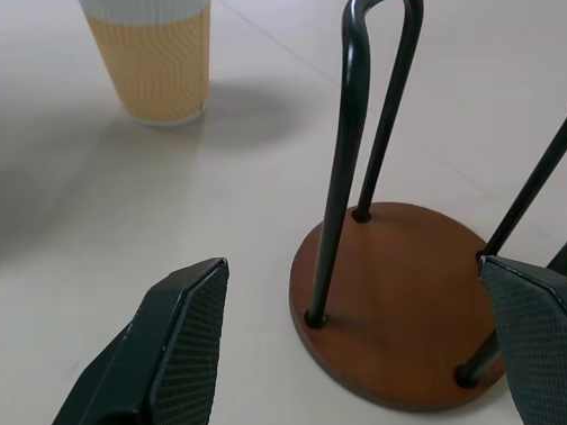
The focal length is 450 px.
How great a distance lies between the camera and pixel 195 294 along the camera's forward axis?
79 millimetres

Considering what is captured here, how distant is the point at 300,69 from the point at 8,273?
0.794 ft

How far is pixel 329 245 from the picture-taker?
15.1 centimetres

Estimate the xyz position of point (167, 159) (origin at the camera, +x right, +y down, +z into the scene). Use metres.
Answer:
(-0.069, -0.032, 0.268)

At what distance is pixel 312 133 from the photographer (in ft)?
0.963

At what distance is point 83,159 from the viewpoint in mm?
263

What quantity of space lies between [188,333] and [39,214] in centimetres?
19.4

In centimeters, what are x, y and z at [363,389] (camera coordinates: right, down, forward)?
(3.2, 7.1, 17.2)

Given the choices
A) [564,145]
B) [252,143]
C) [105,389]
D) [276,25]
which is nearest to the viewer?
[105,389]

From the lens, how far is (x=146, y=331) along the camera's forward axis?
0.069 m

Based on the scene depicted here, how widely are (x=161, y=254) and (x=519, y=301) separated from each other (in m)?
0.172

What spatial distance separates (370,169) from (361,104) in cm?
11.0

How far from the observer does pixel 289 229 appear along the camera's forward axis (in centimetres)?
23.4

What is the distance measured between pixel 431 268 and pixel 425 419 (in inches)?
2.85

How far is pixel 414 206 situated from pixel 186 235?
12.4 cm

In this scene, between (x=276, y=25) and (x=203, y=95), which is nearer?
(x=203, y=95)

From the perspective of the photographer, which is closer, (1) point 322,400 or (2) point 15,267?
(1) point 322,400

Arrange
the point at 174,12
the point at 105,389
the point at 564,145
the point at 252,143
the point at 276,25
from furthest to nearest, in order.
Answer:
the point at 276,25 → the point at 252,143 → the point at 174,12 → the point at 564,145 → the point at 105,389

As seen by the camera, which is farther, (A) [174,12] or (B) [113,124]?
(B) [113,124]

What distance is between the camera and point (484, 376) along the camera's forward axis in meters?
0.176

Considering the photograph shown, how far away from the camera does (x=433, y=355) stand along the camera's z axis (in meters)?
0.182

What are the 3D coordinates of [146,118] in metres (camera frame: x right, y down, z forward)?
(-0.085, -0.059, 0.284)

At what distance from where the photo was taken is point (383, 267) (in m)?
0.213
